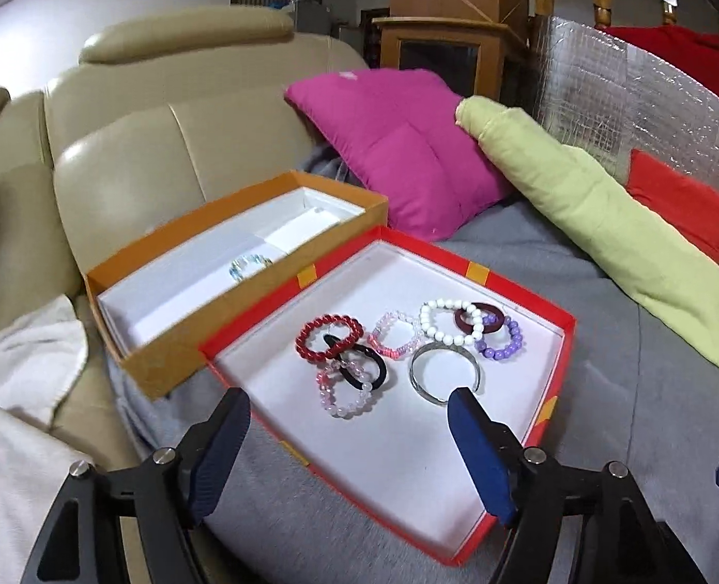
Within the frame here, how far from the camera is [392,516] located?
172mm

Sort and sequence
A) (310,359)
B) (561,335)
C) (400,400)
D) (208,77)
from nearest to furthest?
(400,400) < (310,359) < (561,335) < (208,77)

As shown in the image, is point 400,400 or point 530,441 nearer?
point 530,441

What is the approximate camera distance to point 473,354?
274 millimetres

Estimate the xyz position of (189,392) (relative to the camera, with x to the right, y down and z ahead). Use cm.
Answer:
(-15.5, 9.1, 25.0)

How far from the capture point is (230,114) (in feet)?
1.533

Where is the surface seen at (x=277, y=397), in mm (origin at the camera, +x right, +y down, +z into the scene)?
(-68, 87, 247)

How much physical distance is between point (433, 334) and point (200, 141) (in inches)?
17.91

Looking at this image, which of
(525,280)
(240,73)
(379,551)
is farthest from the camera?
(240,73)

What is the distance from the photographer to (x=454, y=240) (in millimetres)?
445

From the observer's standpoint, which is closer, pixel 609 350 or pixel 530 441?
pixel 530 441

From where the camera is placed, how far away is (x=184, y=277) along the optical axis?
35.9 cm

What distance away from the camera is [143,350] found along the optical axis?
0.209 m

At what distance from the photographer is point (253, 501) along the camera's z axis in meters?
0.189

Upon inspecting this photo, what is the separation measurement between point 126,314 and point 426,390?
13.50 inches

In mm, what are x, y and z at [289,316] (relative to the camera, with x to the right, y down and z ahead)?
(-71, 24, 316)

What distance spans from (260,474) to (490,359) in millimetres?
220

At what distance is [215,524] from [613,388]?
397 millimetres

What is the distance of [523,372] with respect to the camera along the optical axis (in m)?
0.259

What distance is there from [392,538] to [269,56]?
846 mm

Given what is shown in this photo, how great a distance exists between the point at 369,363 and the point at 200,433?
19.9cm

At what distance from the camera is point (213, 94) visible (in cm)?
45.5

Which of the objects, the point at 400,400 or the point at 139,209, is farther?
the point at 139,209
